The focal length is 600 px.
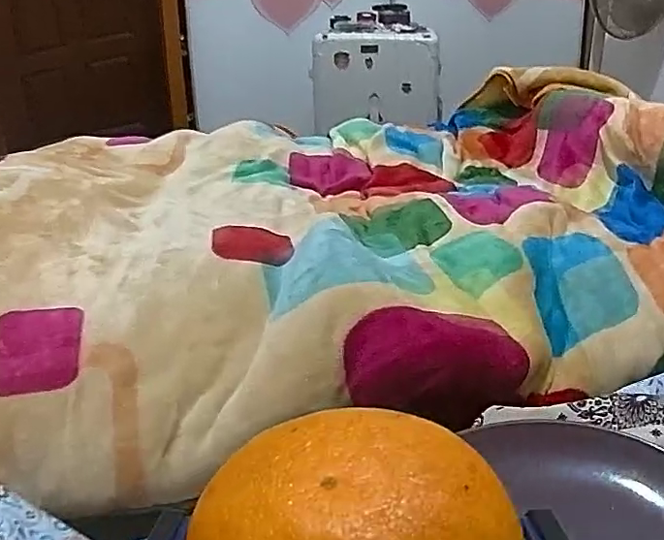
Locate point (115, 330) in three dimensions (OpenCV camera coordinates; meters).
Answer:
(-0.179, 0.045, 0.470)

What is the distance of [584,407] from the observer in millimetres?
367

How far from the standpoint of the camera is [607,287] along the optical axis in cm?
53.8

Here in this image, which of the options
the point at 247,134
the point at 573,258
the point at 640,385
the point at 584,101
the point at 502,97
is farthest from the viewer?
the point at 502,97

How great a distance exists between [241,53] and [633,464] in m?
1.86

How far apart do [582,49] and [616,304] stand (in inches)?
72.40

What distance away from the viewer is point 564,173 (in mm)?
831

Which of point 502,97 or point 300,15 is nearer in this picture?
point 502,97

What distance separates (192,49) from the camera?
72.42 inches

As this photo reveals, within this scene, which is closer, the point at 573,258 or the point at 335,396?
the point at 335,396

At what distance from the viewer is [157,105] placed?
7.865ft

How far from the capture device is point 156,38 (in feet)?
7.49

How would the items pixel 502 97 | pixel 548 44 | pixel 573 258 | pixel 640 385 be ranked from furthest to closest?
1. pixel 548 44
2. pixel 502 97
3. pixel 573 258
4. pixel 640 385

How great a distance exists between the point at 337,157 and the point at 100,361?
58.5cm

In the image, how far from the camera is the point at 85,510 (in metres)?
0.40

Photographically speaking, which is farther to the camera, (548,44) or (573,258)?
(548,44)

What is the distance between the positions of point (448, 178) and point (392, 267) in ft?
1.41

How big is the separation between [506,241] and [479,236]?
1.33 inches

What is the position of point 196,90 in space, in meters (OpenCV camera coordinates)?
(-0.449, -0.607, 1.897)

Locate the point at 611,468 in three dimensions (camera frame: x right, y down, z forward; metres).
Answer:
(0.141, 0.096, 0.265)

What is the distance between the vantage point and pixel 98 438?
41.4 cm

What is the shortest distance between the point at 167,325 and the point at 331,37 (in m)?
1.33

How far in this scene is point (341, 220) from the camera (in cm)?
66.7
